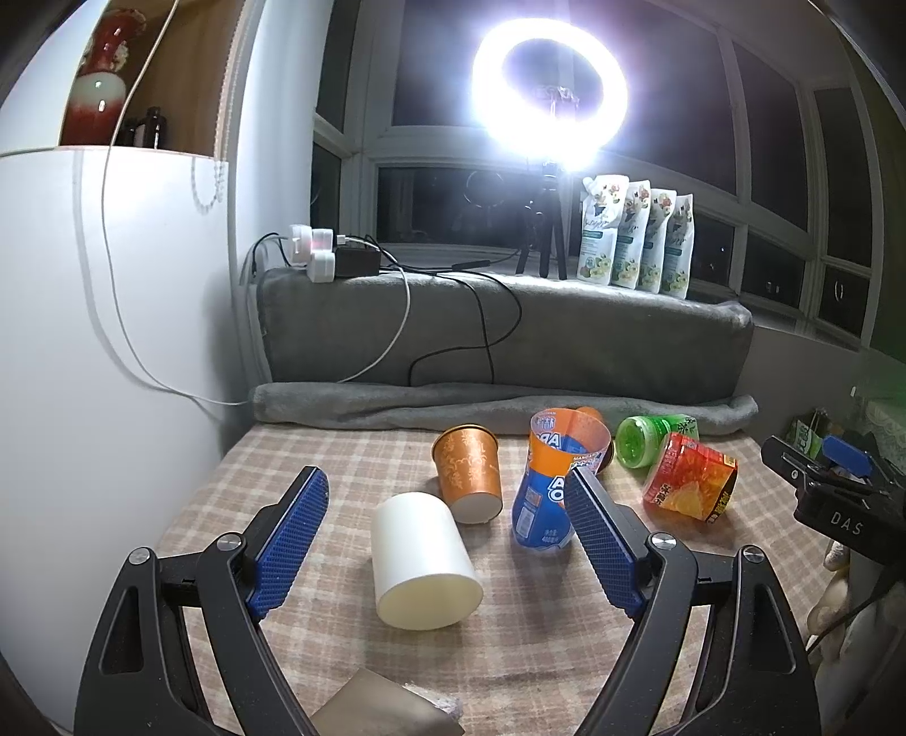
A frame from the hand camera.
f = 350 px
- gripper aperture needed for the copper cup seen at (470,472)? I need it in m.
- 0.060 m, roughly.
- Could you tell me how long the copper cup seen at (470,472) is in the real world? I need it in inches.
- 4.0 in end to end.
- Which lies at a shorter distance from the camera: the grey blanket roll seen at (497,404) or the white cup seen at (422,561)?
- The white cup is nearer.
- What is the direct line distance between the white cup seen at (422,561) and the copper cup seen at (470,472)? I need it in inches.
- 4.9 in
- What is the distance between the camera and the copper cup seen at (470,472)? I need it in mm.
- About 315 mm from the camera.
